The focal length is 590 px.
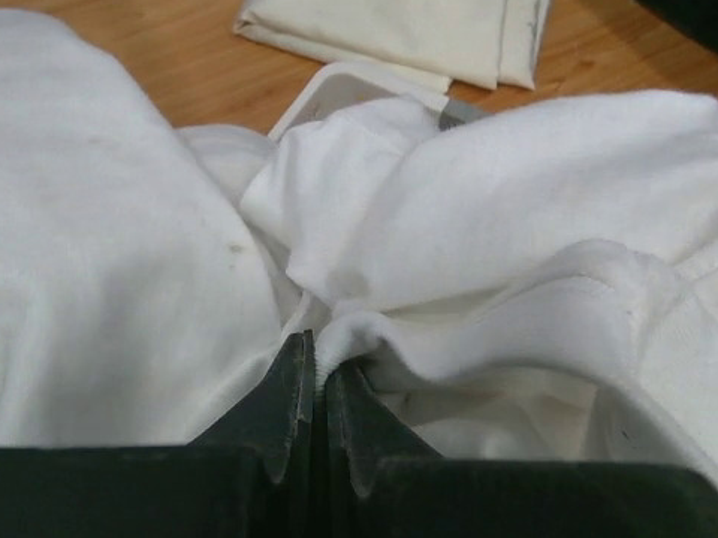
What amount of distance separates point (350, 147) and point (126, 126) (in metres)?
0.06

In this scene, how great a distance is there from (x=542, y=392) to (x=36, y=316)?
9.8cm

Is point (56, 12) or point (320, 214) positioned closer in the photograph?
point (320, 214)

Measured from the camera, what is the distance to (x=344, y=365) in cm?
12.2

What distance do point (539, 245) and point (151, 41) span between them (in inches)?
15.13

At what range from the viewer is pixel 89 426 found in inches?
4.50

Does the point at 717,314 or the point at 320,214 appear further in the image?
the point at 320,214

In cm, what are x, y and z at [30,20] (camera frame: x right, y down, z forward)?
(-9.3, -7.0, 16.0)

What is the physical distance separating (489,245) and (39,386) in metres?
0.09

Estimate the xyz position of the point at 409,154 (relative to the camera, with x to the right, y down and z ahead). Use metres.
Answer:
(0.011, -0.026, 0.133)

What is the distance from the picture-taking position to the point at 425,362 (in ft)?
0.36

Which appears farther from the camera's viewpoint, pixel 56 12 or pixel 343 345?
pixel 56 12

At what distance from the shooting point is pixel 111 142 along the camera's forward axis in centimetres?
13.7

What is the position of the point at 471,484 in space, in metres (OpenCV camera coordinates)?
(0.006, 0.012, 0.033)

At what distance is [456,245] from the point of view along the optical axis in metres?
0.12

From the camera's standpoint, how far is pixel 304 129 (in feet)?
0.47

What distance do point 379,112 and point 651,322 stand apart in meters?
0.08

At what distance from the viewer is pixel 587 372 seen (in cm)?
9.3

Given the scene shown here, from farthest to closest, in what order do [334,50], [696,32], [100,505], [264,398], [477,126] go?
[696,32], [334,50], [477,126], [264,398], [100,505]

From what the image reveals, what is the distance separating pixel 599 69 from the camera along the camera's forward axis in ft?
1.40

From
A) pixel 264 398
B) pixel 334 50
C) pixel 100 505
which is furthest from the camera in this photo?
pixel 334 50

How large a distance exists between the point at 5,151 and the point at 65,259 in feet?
0.11

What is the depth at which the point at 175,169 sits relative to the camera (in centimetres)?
13.9
